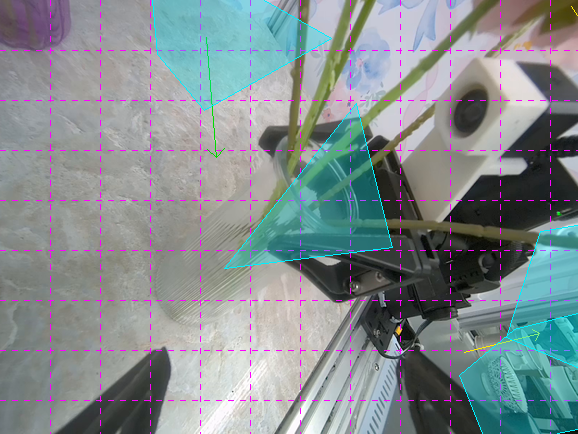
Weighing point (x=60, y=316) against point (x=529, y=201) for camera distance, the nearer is point (x=529, y=201).
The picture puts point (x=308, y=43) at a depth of 76.1 centimeters.
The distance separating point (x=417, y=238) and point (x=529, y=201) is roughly 9.2 centimeters.
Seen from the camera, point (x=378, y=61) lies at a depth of 66.8 centimeters.
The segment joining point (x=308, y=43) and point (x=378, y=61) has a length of 23.0 centimeters.
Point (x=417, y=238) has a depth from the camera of 14.2 centimeters.
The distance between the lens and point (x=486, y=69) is 11.0 centimeters.
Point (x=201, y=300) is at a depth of 21.3 centimeters.
